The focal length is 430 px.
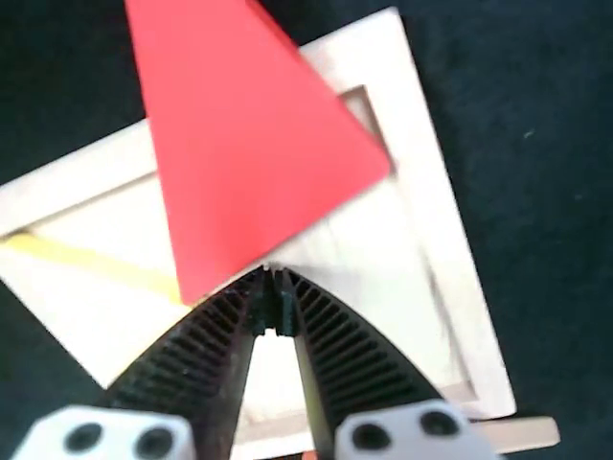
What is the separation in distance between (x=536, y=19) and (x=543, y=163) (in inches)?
1.23

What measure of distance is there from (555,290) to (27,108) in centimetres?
14.2

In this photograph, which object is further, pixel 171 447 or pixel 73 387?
pixel 73 387

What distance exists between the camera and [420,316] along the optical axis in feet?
0.437

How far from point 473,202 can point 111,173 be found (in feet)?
0.306

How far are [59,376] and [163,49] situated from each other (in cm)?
12.3

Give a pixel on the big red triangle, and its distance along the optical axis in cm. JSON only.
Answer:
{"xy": [238, 143], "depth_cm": 10.4}

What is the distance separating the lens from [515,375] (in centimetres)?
13.3

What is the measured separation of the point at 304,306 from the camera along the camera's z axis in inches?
4.57

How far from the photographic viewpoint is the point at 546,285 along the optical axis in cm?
11.6

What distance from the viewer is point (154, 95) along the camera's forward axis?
9.9 cm

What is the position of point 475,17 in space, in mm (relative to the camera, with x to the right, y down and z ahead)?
(32, -43, 87)

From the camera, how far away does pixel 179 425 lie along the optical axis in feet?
0.245

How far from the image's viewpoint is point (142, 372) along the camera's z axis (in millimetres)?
90

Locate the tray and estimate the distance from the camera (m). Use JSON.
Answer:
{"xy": [430, 220], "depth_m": 0.112}

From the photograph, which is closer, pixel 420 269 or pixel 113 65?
pixel 113 65

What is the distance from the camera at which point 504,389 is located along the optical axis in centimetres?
13.6

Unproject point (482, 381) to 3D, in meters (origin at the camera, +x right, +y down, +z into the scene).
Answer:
(0.052, 0.048, 0.136)

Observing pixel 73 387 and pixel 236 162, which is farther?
pixel 73 387
